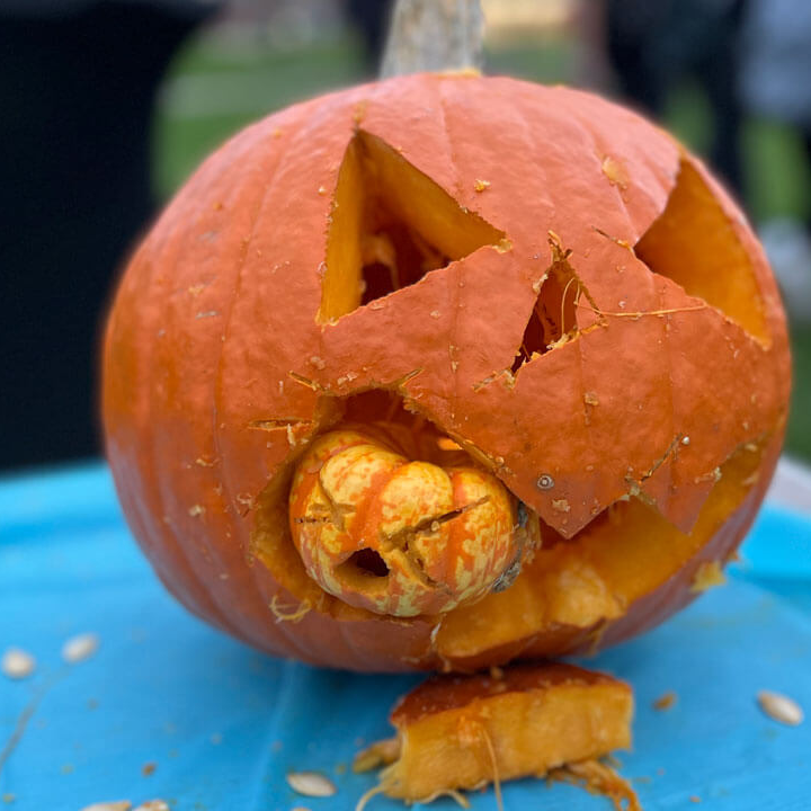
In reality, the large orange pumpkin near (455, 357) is 29.8 centimeters wide.
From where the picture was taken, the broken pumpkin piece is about 67.5 centimeters away.
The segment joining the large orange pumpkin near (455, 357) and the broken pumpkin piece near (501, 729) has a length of 16.9 centimeters.
